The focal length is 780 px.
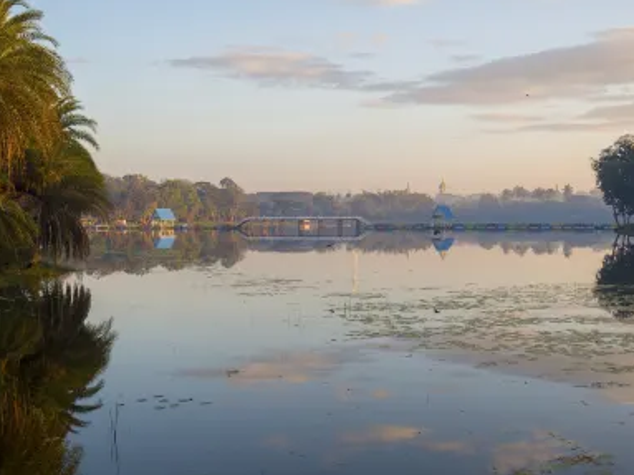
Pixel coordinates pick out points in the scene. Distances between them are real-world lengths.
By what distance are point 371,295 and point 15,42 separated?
2475 cm

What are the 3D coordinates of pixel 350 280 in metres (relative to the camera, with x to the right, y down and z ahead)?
(2.25, 2.91, 51.91)

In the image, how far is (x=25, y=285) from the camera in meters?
44.8

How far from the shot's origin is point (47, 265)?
5661 cm

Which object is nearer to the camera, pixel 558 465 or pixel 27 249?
pixel 558 465

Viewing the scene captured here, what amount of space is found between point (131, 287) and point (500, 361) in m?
29.3

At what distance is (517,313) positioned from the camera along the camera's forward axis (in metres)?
33.3

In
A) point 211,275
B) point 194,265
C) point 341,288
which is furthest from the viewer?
point 194,265

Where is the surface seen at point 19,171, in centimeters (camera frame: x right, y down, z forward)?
(-1905, -420, 5109)

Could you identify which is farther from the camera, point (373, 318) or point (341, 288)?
point (341, 288)

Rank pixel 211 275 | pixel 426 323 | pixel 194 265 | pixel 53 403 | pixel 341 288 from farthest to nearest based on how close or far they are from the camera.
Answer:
pixel 194 265 > pixel 211 275 > pixel 341 288 > pixel 426 323 > pixel 53 403

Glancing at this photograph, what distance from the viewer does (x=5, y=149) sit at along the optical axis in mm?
43543

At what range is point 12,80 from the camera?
142 feet

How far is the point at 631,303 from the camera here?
119 ft

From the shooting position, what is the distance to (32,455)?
13.6m

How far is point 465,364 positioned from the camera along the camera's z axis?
21.6 metres

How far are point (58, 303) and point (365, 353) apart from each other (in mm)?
18345

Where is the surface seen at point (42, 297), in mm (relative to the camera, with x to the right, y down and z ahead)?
(-13539, 2977, 39043)

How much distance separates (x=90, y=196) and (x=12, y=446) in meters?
42.5

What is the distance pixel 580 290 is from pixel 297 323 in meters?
21.2

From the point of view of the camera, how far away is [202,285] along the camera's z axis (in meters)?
47.2

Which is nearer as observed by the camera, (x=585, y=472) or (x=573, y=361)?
(x=585, y=472)

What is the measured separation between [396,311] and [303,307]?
457 cm
